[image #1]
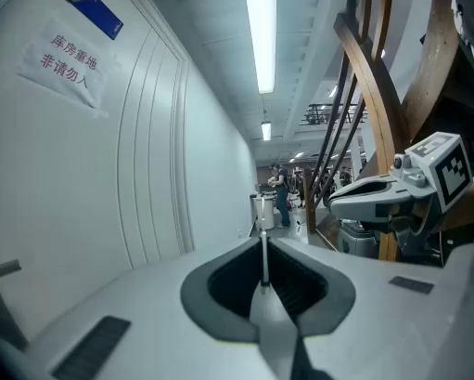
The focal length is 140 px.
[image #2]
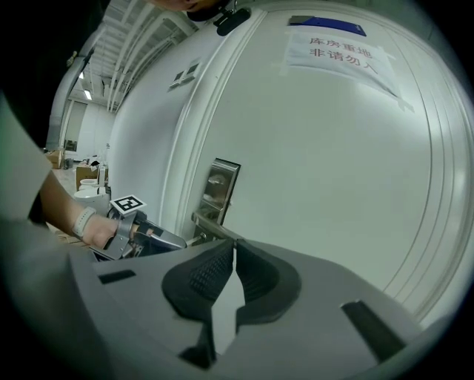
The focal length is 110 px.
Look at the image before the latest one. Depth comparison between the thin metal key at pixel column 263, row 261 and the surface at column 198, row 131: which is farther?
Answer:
surface at column 198, row 131
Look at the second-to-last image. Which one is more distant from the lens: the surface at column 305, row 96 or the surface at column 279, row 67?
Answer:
surface at column 305, row 96
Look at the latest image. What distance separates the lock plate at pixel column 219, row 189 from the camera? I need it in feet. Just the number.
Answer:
0.8
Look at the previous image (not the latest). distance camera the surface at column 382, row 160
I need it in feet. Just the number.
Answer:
1.8
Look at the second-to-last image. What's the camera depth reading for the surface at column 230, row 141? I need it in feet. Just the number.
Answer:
6.7
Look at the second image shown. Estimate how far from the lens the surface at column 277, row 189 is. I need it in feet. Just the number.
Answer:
0.7
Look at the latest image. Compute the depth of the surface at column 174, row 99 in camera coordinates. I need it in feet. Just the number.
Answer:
1.3
